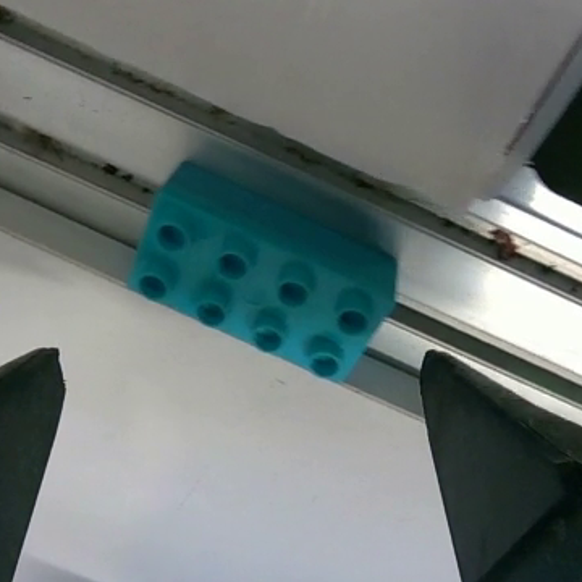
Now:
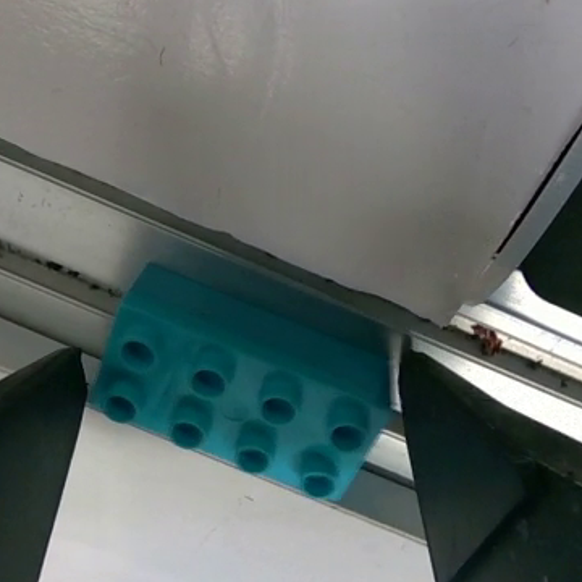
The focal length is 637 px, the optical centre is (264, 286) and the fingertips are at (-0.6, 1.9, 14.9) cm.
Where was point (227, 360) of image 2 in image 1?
[250, 247]
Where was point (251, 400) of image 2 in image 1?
[269, 285]
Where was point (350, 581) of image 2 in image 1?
[367, 459]
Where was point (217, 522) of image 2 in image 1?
[252, 404]
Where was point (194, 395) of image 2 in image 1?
[219, 277]
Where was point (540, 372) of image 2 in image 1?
[553, 276]
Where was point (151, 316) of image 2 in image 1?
[185, 205]
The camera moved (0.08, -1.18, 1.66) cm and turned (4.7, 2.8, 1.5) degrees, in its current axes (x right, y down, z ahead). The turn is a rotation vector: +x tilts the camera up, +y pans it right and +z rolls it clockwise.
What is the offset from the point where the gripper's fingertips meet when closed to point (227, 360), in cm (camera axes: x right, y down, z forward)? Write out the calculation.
Same point in image 1: (250, 247)
Lens distortion: small
Corrected for the turn = (250, 247) rotated by (-4.7, -2.8, -1.5) degrees = (218, 300)
Disparity in y = 300 - 360 = -60 px
Pixels from centre = 300 - 286 = 14 px
Depth = (focal length * move down - pixels from centre * move ahead) / disparity = (637 * (-1.18) - 14 * 1.66) / (-60) = (-751.66 - 23.24) / (-60) = -774.9 / (-60) = 12.9 cm
Right of the camera = (x - centre x) * depth / focal length = (227 - 264) * 12.9 / 637 = -0.7 cm
Down from the camera = (y - centre y) * depth / focal length = (360 - 286) * 12.9 / 637 = 1.5 cm
From the fingertips = (right, down, depth) - fingertips = (-0.7, 1.5, 12.9) - (-0.6, 1.9, 14.9) = (-0.1, -0.4, -2.0) cm
Between the fingers? no
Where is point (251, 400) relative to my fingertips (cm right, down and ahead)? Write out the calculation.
Same point in image 1: (269, 285)
Lens distortion: small
Corrected for the turn = (269, 285) rotated by (-4.7, -2.8, -1.5) degrees = (238, 338)
Disparity in y = 338 - 400 = -62 px
Pixels from centre = 338 - 286 = 52 px
Depth = (focal length * move down - pixels from centre * move ahead) / disparity = (637 * (-1.18) - 52 * 1.66) / (-62) = (-751.66 - 86.32) / (-62) = -837.98 / (-62) = 13.5 cm
Right of the camera = (x - centre x) * depth / focal length = (251 - 264) * 13.5 / 637 = -0.3 cm
Down from the camera = (y - centre y) * depth / focal length = (400 - 286) * 13.5 / 637 = 2.4 cm
From the fingertips = (right, down, depth) - fingertips = (-0.3, 2.4, 13.5) - (-0.6, 1.9, 14.9) = (0.3, 0.5, -1.4) cm
Between the fingers? yes
